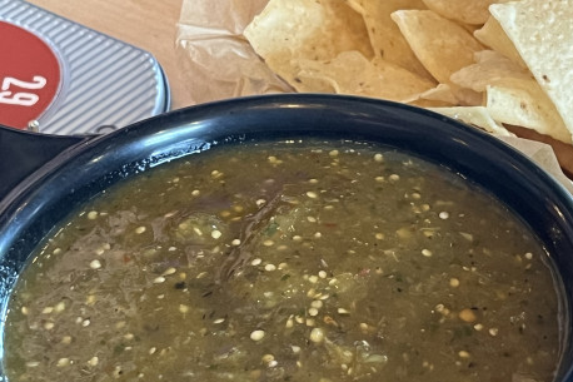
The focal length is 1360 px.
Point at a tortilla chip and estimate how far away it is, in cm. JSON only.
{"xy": [360, 78], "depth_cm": 45.9}
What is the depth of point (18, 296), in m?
0.356
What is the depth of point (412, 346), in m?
0.342
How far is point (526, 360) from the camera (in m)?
0.340
